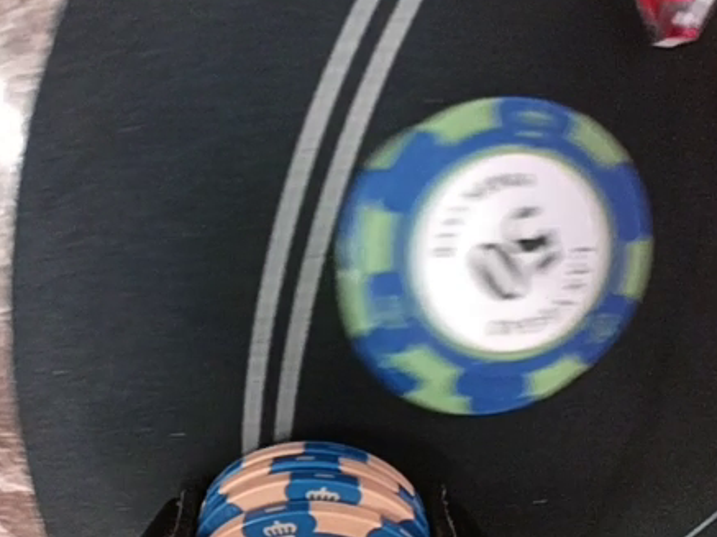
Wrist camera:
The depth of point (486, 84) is 8.1 cm.
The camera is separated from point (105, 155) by 7.9 cm.
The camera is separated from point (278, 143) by 8.1 cm.
